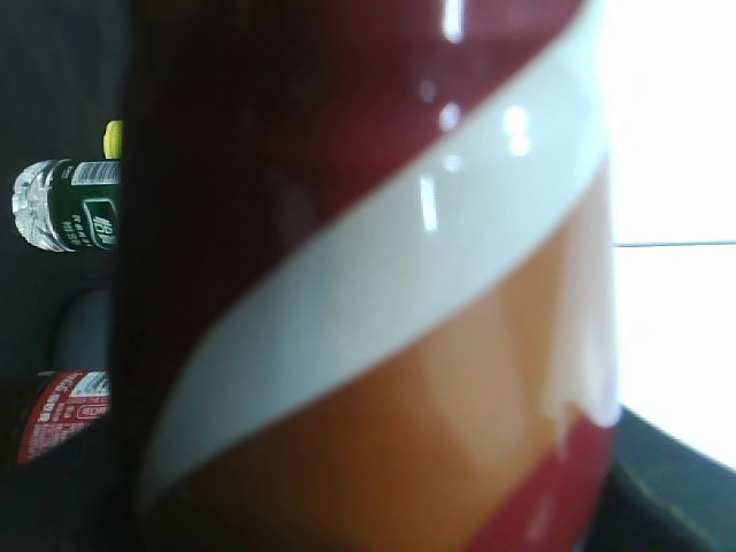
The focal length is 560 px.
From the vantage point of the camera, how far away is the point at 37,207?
0.29 metres

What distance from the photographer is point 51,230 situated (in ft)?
0.96

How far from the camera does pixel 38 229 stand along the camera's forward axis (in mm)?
291
